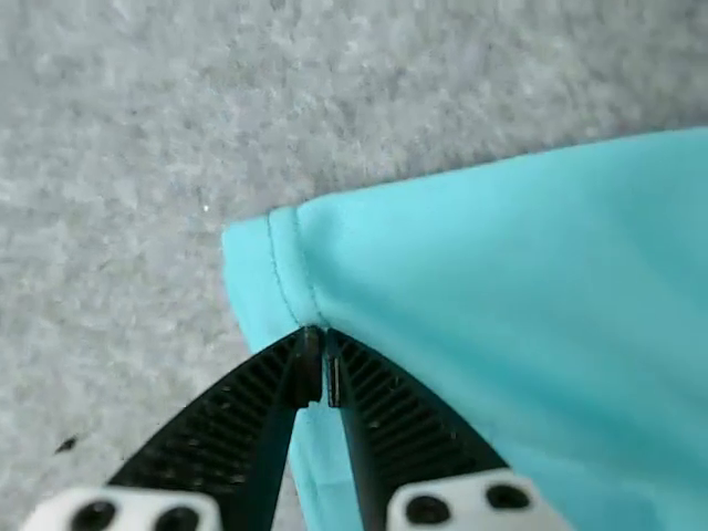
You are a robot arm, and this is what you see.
### Depth to the turquoise shirt at pixel (498, 288), please.
12.2 cm

### Please report the distance between the lens and the grey table at pixel (133, 111).
13.6 cm

### Order the spot at (138, 507) and the spot at (77, 62) by distance to the camera: which is closest?
the spot at (138, 507)

### More than 6 cm between the camera and the spot at (344, 470)? (yes/no)
yes

### Relative to the camera, is the spot at (655, 414) nearer than the spot at (449, 440)? (yes/no)
no

### Could you work out the distance between the spot at (449, 440) and the turquoise shirt at pixel (498, 288)?
4.6 cm

### Give the 3D distance separating the spot at (655, 414) and the grey table at pixel (133, 111).
15.2 cm

